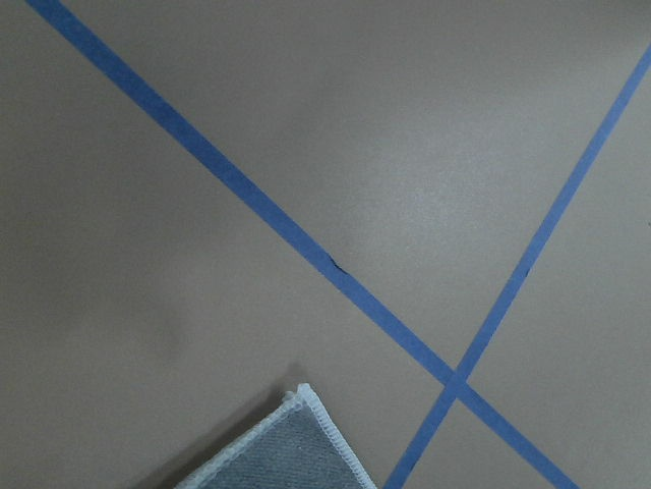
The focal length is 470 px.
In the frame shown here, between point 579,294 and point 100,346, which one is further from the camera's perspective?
point 579,294

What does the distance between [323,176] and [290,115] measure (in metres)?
0.04

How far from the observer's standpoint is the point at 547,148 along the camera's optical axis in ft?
0.99

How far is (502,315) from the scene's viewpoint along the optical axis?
280 millimetres

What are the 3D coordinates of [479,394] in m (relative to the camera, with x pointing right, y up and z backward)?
(0.088, -0.085, -0.270)

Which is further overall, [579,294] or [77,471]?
[579,294]

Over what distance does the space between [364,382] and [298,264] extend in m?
0.07

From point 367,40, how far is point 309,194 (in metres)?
0.09

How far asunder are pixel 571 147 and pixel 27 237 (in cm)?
31.1

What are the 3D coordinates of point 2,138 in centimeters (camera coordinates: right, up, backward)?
(-13.0, 4.4, -18.9)

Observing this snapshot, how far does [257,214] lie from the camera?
22.7 cm

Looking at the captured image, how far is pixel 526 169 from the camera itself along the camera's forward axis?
0.29m

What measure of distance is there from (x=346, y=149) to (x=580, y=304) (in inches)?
7.31

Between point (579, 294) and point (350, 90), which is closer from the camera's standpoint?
point (350, 90)

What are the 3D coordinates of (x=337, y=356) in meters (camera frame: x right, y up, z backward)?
(0.006, -0.055, -0.238)

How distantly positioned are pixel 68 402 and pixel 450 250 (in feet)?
0.66

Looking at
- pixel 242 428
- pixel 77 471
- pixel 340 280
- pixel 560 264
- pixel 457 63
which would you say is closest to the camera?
pixel 77 471

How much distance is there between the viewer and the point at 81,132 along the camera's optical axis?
0.655 feet

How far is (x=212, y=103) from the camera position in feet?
0.73

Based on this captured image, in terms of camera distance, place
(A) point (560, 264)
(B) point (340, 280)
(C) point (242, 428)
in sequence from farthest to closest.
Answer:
(A) point (560, 264) → (B) point (340, 280) → (C) point (242, 428)

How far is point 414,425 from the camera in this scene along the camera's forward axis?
252 mm

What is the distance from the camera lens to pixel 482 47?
11.24 inches

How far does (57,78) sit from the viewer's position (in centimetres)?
19.7
